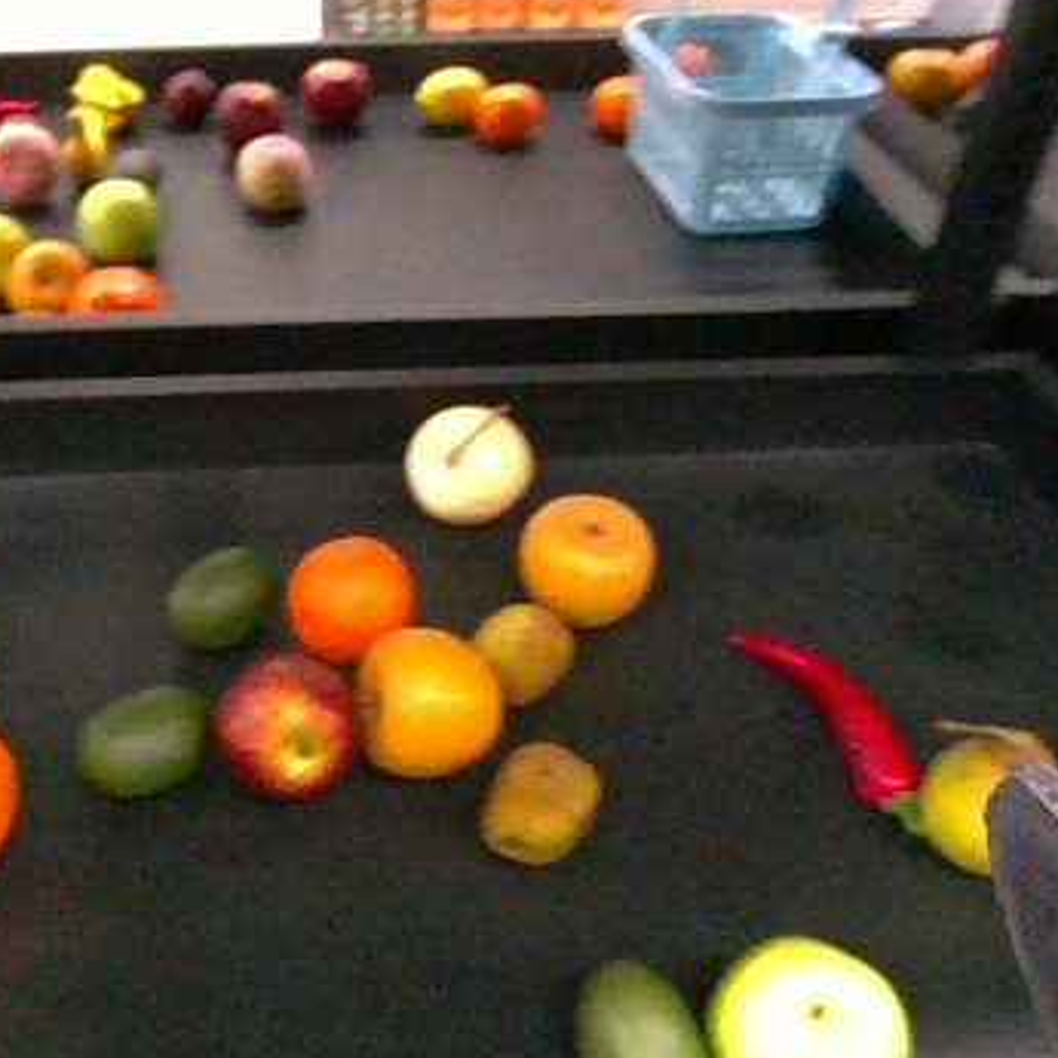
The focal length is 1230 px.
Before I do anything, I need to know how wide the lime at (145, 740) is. 7.6 cm
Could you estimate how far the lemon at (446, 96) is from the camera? 179.1 cm
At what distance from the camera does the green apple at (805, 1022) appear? 53.9 cm
